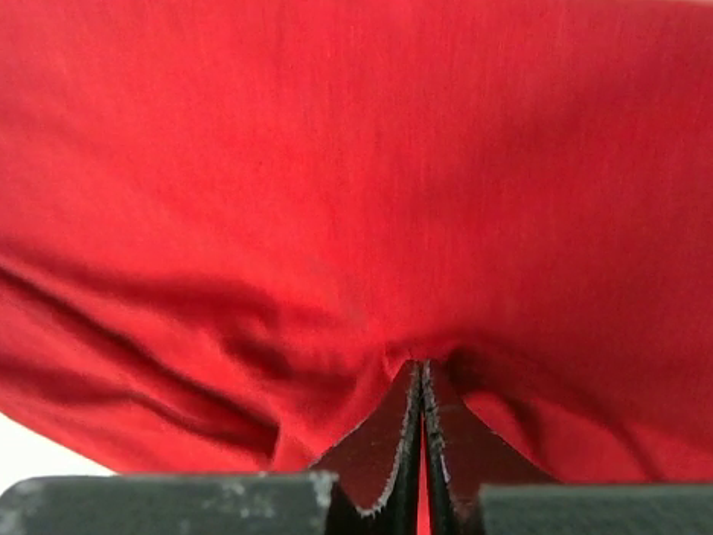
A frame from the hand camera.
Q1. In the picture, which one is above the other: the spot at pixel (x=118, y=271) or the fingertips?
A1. The spot at pixel (x=118, y=271).

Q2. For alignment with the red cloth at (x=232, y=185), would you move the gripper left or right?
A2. Left.

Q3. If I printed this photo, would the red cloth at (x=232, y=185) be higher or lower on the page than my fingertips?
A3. Higher.

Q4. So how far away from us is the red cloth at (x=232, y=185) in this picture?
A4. 16.4 cm.

